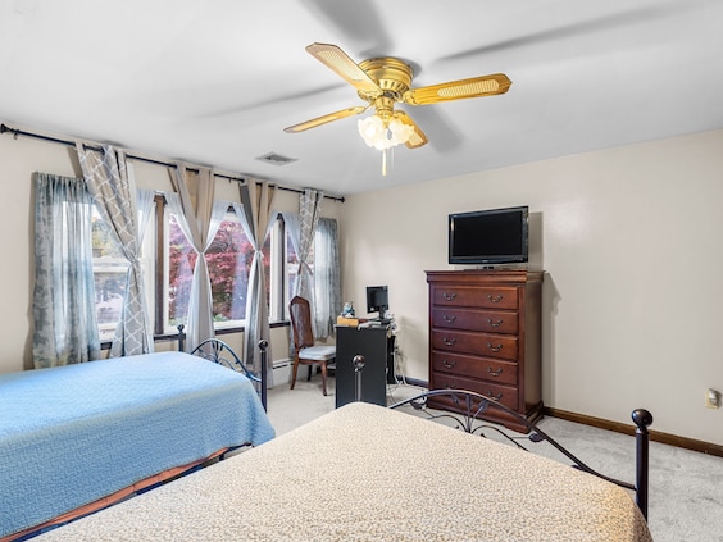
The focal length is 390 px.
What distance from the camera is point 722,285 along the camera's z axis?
9.22 ft

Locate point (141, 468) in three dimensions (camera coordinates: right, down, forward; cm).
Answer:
(-113, 101, 205)

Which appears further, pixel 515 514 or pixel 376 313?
pixel 376 313

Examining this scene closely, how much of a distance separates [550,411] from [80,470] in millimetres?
3584

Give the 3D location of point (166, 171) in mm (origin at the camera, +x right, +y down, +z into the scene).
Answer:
(-1835, -942, 3740)

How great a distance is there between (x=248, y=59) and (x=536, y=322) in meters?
3.12

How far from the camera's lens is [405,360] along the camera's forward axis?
468cm

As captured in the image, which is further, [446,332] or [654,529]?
[446,332]

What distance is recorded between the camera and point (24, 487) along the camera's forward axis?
1713 mm

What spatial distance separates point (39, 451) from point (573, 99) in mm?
3333

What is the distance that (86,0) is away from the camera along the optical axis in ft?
5.14

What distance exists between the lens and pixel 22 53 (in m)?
1.95

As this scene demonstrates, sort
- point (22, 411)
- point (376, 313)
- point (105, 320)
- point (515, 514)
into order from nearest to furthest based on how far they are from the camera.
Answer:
point (515, 514) < point (22, 411) < point (105, 320) < point (376, 313)

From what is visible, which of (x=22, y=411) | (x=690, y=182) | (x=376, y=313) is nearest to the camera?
(x=22, y=411)

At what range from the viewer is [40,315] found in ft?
9.68

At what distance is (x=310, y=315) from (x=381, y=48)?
3.51 metres

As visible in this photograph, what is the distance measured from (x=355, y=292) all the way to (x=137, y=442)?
3.45 meters

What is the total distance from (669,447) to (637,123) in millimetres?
2482

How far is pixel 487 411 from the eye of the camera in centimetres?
346

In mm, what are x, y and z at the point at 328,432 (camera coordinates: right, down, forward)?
(-134, 672, 1631)

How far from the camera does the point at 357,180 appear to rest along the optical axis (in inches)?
176

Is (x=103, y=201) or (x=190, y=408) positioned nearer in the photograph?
(x=190, y=408)

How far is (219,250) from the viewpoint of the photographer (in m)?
4.31
